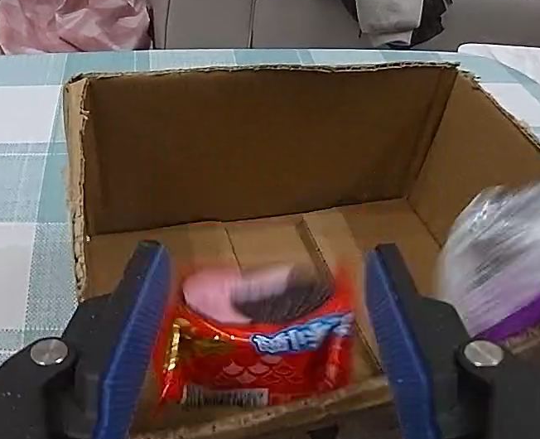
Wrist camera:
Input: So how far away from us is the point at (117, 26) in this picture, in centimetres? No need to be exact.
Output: 154 centimetres
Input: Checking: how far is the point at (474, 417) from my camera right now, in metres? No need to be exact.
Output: 0.07 metres
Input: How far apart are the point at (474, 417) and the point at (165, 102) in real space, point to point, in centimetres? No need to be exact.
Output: 23 centimetres
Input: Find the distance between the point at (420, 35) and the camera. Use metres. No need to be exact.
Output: 1.34 metres
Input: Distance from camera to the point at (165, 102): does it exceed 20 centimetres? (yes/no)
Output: yes
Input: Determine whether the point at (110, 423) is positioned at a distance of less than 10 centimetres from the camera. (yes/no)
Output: yes
